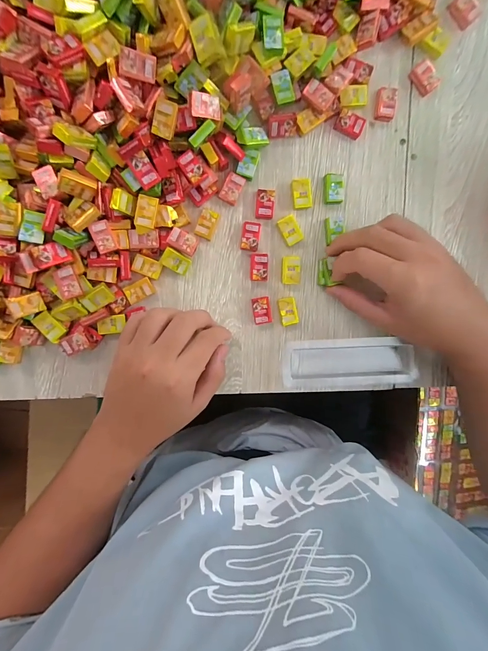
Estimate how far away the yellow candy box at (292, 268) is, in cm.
29.4
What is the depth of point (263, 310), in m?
0.292
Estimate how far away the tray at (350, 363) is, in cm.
31.0
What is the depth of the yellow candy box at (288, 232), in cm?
29.0
